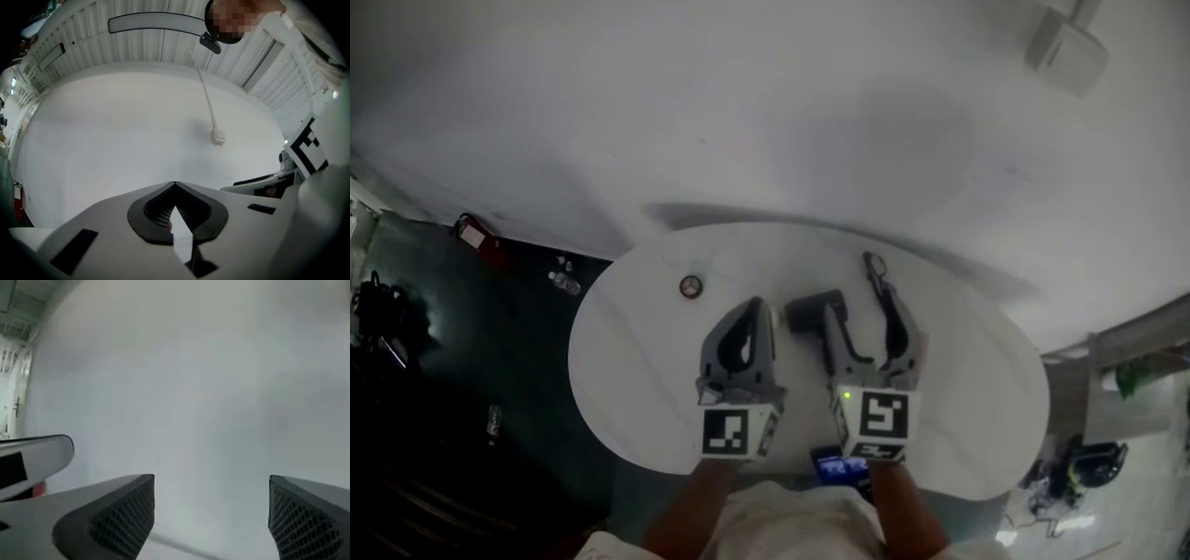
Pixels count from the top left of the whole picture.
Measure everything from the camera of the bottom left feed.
In this image, the depth of point column 274, row 459 is roughly 33 cm.
Given point column 345, row 391 and point column 213, row 396, the farther one from the lens is point column 213, row 396.
In the real scene, point column 185, row 539 and point column 274, row 459 are separated by 33 cm, point to point.
